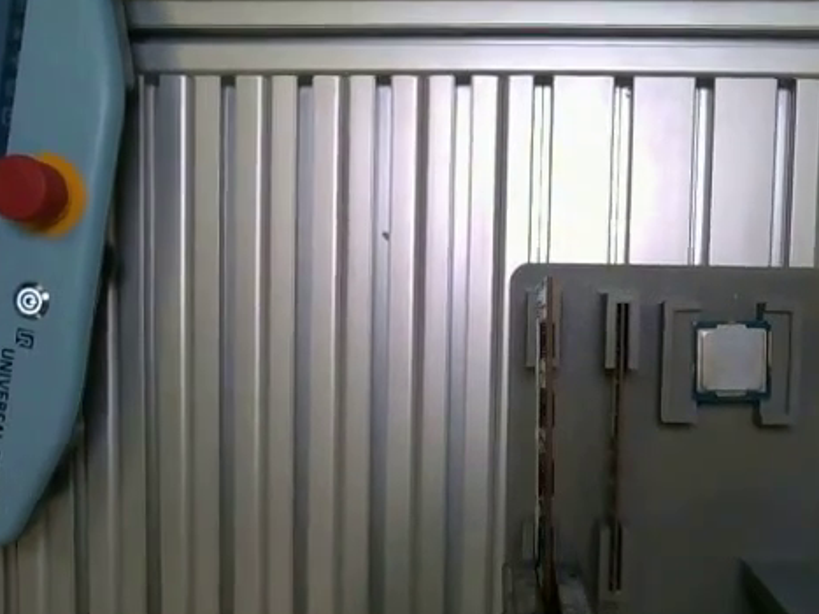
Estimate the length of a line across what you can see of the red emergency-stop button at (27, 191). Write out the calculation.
Physical span ~ 2.7 cm
Endpoints: (17, 220), (39, 160)
Span in the image = sqrt((39 - 17)**2 + (220 - 160)**2) = 64 px
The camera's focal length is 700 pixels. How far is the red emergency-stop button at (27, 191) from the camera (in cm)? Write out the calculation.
Distance from the camera = focal length * physical span / span in the image = 700 * 2.7 / 64 = 29.5 cm
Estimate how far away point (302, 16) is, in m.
0.341
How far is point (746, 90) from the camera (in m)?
0.333
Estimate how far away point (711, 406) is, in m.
0.335
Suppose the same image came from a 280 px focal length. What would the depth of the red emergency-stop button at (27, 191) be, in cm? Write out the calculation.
Distance from the camera = focal length * physical span / span in the image = 280 * 2.7 / 64 = 11.8 cm
